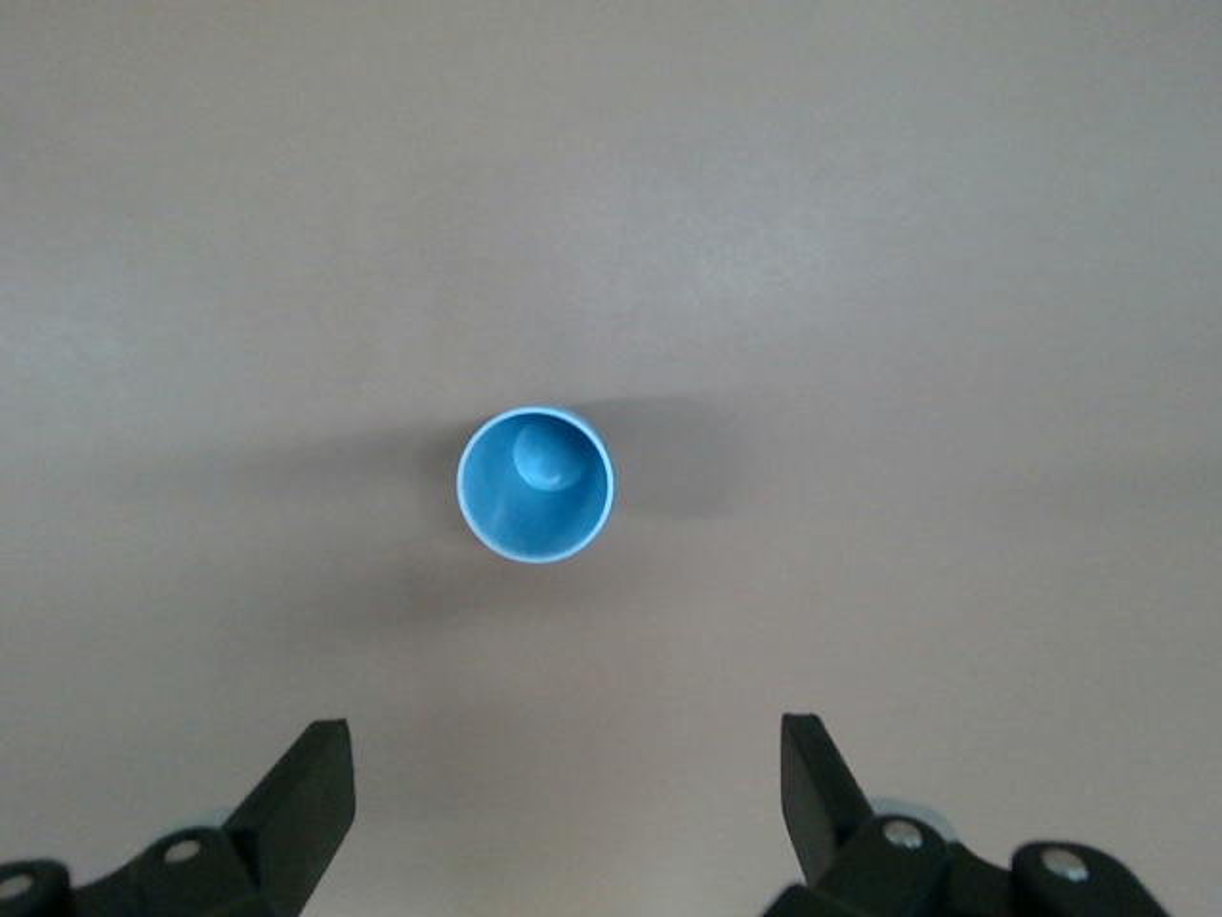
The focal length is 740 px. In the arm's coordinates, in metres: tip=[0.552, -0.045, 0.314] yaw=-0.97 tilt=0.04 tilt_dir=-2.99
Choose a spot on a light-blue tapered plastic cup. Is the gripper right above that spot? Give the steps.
Light-blue tapered plastic cup: at (537, 478)
Going straight down, the gripper lands at: (598, 512)
Gap right in the image ≈ -0.042 m
Gap up in the image ≈ 0.003 m
Image right, in the arm's axes = (cos(yaw), sin(yaw)) = (cos(-0.97), sin(-0.97)) = (0.565, -0.825)
Image up, in the arm's axes = (-sin(yaw), cos(yaw)) = (0.825, 0.565)
Move = gap right × image right + gap up × image up = -0.042 × (0.565, -0.825) + 0.003 × (0.825, 0.565) = (-0.021, 0.036) m
New position = tip + move = (0.552, -0.045) + (-0.021, 0.036) = (0.531, -0.009) m
Distance to move = √((-0.021)² + 0.036²) = 0.042 m
Lined up (within 0.02 m)? 0.042 ≥ 0.02, so no
